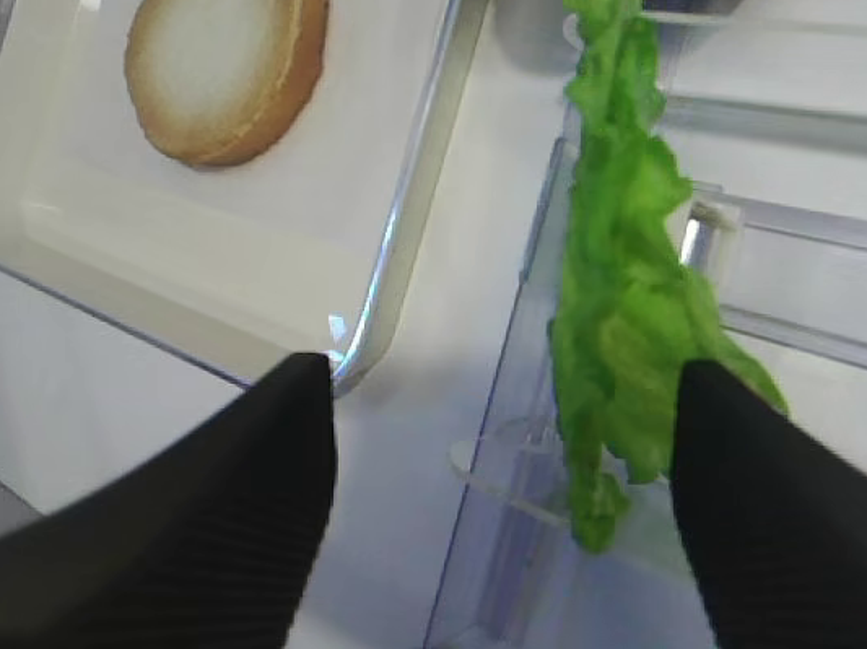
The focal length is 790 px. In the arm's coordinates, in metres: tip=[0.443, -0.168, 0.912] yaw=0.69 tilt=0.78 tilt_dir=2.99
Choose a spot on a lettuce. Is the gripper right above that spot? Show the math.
Lettuce: at (638, 316)
Going straight down, the gripper lands at: (602, 393)
Offset right in the picture ≈ 0.010 m
Offset up in the picture ≈ 0.014 m
Picture right, in the arm's axes = (cos(yaw), sin(yaw)) = (cos(0.69), sin(0.69)) = (0.771, 0.637)
Picture up, in the arm's axes = (-sin(yaw), cos(yaw)) = (-0.637, 0.771)
Move = offset right × picture right + offset up × picture up = 0.010 × (0.771, 0.637) + 0.014 × (-0.637, 0.771) = (-0.001, 0.017) m
New position = tip + move = (0.443, -0.168) + (-0.001, 0.017) = (0.442, -0.151) m
Length of the move = √((-0.001)² + 0.017²) = 0.017 m
Lined up (within 0.02 m)? 0.017 < 0.02, so yes
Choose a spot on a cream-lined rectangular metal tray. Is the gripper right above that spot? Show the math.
Cream-lined rectangular metal tray: at (270, 257)
Going straight down, the gripper lands at: (602, 393)
Offset right in the picture ≈ -0.166 m
Offset up in the picture ≈ 0.045 m
Picture right, in the arm's axes = (cos(yaw), sin(yaw)) = (cos(0.69), sin(0.69)) = (0.771, 0.637)
Picture up, in the arm's axes = (-sin(yaw), cos(yaw)) = (-0.637, 0.771)
Move = offset right × picture right + offset up × picture up = -0.166 × (0.771, 0.637) + 0.045 × (-0.637, 0.771) = (-0.157, -0.071) m
New position = tip + move = (0.443, -0.168) + (-0.157, -0.071) = (0.286, -0.239) m
Length of the move = √((-0.157)² + (-0.071)²) = 0.172 m
Lined up (within 0.02 m)? 0.172 ≥ 0.02, so no
